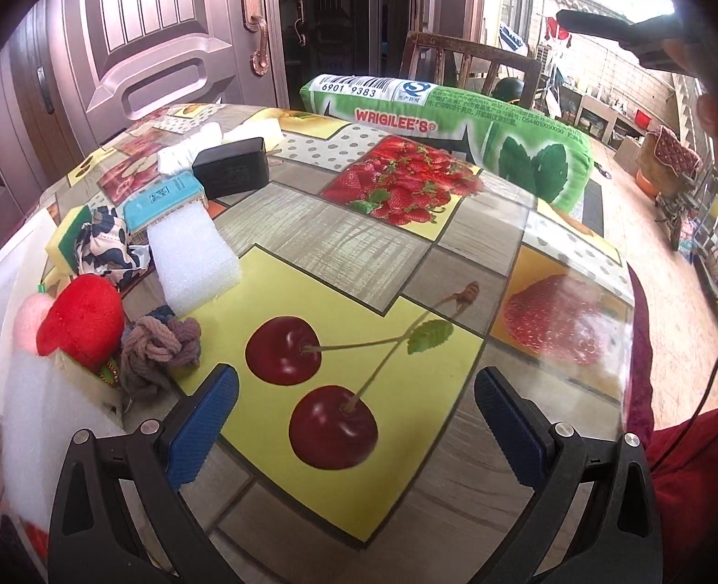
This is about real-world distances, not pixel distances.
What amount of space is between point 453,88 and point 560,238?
0.468 m

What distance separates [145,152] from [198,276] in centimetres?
37.1

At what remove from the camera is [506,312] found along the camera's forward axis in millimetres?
155

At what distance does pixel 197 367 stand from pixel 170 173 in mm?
221

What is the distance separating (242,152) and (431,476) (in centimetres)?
25.9

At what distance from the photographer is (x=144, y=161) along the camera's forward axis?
0.298 m

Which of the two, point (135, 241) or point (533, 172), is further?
point (533, 172)

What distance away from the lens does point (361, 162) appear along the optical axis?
251 mm

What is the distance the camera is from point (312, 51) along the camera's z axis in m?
1.493

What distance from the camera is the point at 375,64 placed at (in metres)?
1.304

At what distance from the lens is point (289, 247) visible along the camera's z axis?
0.190 m

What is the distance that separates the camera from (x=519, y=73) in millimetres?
1866

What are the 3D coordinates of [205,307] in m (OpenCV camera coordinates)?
(-0.094, 0.010, 0.157)

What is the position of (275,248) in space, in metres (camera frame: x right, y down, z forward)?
(-0.058, -0.030, 0.189)

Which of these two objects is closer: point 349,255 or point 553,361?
point 553,361

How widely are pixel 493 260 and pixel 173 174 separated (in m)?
0.310

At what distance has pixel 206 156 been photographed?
20.8cm

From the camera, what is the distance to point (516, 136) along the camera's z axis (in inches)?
15.26

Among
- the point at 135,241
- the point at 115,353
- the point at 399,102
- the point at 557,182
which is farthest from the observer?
the point at 399,102

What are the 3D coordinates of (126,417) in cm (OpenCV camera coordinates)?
(-13.0, 7.1, 10.8)

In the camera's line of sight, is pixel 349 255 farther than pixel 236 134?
No

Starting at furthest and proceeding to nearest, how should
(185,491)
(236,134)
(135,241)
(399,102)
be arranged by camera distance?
(399,102), (236,134), (135,241), (185,491)

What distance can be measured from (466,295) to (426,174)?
0.433 feet
